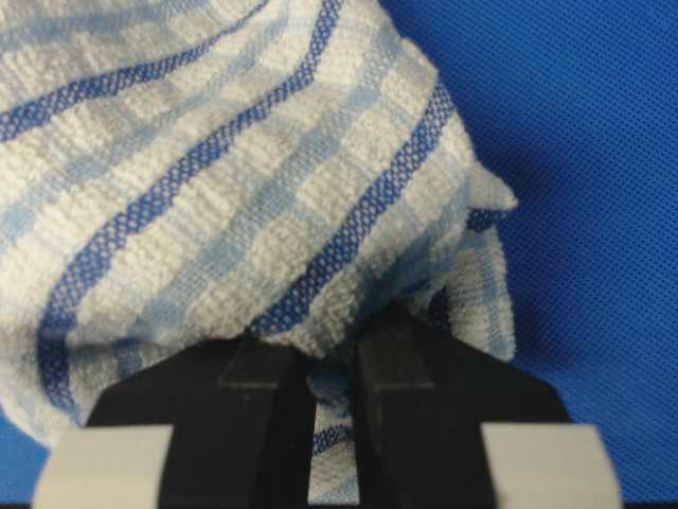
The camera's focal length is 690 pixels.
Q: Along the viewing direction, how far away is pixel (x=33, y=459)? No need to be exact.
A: 7 in
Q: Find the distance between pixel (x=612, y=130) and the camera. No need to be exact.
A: 5 in
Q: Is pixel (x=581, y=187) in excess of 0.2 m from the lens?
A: no
